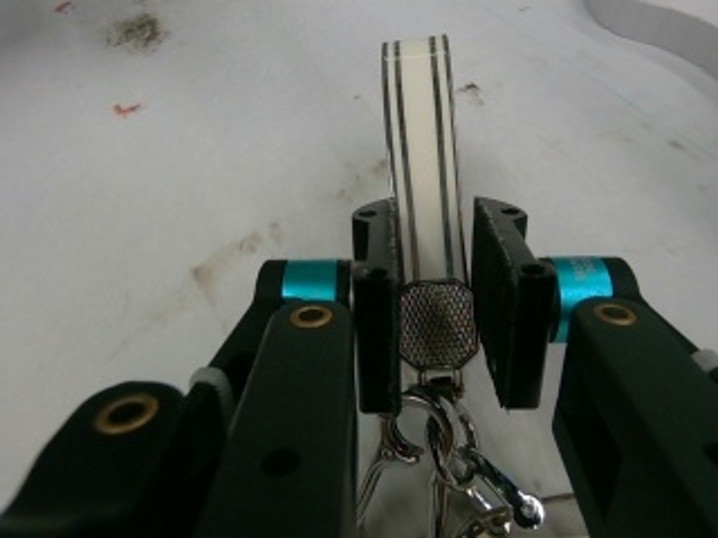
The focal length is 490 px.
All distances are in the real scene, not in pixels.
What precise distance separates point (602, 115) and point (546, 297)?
120mm

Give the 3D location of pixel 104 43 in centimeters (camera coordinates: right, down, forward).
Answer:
(-11.6, -10.3, 23.1)

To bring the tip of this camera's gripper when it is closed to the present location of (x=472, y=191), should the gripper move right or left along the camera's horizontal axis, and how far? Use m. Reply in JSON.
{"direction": "right", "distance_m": 0.020}

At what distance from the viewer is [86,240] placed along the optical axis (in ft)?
0.555

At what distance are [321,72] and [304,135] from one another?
0.036 metres

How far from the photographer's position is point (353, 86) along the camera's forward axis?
7.60 inches

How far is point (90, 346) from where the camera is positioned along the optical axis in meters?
0.147

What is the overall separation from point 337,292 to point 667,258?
0.346 ft

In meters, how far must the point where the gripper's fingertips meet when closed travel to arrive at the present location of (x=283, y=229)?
0.067

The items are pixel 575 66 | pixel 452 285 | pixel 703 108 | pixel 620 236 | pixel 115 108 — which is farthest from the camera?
pixel 115 108

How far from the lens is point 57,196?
0.597 feet

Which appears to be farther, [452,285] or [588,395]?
[452,285]

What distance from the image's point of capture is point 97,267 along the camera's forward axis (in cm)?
16.2

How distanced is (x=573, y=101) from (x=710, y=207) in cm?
6.1

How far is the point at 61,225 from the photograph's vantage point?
174mm

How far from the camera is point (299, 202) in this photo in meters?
0.165

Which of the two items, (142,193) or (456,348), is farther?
(142,193)

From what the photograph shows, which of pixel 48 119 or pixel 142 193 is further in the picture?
pixel 48 119

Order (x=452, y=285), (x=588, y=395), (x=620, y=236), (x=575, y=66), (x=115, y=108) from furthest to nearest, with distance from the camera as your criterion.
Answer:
(x=115, y=108), (x=575, y=66), (x=620, y=236), (x=452, y=285), (x=588, y=395)

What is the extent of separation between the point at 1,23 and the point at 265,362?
0.281 metres

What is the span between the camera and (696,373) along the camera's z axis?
2.31 inches

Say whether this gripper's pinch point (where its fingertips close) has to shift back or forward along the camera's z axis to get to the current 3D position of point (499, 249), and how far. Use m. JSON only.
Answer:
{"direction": "back", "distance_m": 0.020}

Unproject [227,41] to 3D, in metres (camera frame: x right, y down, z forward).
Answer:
(-0.058, -0.101, 0.220)

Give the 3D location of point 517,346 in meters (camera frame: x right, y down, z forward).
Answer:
(0.028, 0.014, 0.084)

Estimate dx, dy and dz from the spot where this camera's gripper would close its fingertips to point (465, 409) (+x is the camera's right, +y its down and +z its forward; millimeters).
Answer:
(7, 26, 1)

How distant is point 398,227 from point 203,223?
0.278 feet

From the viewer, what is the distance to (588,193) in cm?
15.1
